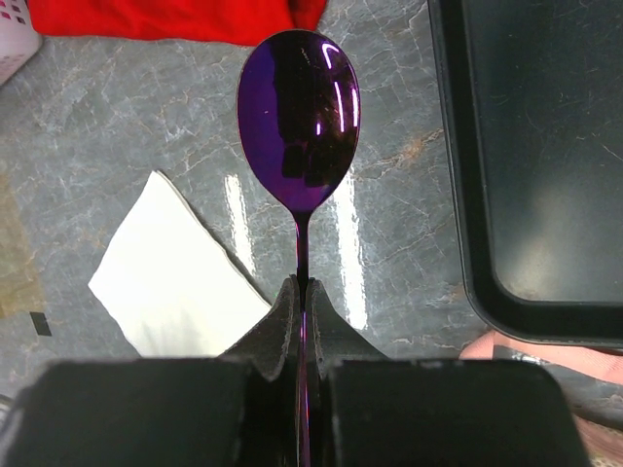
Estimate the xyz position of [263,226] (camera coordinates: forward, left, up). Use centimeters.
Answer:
(31.7, 3.8, 0.7)

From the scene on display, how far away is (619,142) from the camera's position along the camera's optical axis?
0.20 metres

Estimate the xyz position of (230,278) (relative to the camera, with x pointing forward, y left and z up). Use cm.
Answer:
(34.9, 7.3, -4.1)

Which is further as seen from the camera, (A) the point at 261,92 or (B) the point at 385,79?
(B) the point at 385,79

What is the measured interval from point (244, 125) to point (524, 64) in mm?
173

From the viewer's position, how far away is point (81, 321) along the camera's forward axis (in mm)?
492

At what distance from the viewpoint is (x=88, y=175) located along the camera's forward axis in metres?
0.40

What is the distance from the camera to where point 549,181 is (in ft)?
0.71

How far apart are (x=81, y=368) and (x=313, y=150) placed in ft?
0.32

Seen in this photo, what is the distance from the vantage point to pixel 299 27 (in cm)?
24.7

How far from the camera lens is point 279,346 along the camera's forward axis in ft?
0.27

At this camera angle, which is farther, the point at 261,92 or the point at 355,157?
the point at 355,157

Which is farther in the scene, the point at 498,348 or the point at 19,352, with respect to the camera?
the point at 19,352

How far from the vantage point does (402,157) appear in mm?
251

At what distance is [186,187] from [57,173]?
19.4 cm

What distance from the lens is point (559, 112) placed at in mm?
206

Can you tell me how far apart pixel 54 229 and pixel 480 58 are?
0.49m
